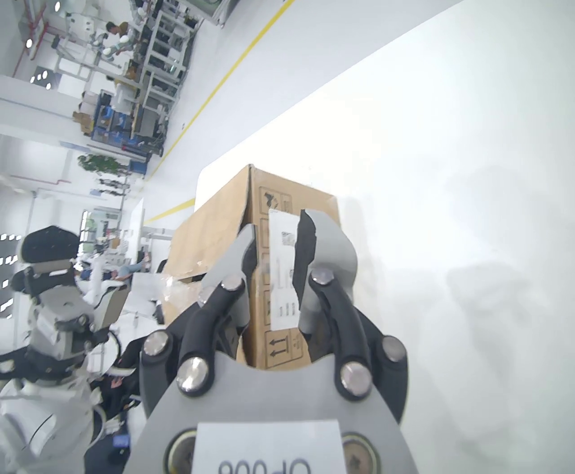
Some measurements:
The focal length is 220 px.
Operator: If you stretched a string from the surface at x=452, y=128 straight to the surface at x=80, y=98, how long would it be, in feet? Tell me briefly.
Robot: approx 24.1 feet
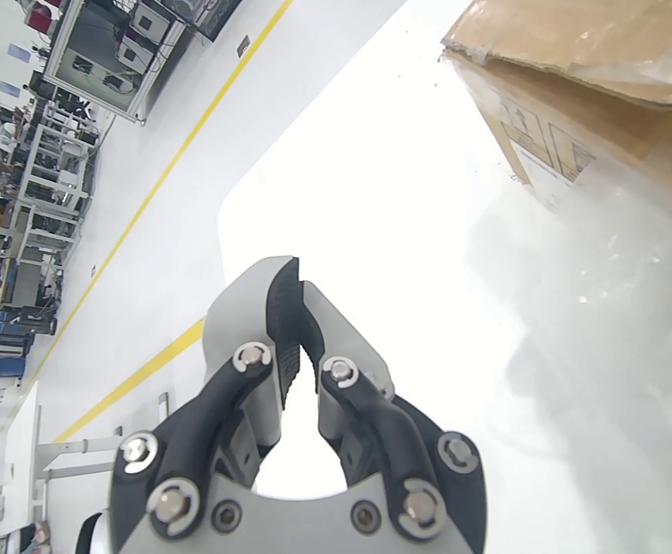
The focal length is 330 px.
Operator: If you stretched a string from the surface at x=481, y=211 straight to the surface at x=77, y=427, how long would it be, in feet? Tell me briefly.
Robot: approx 12.0 feet
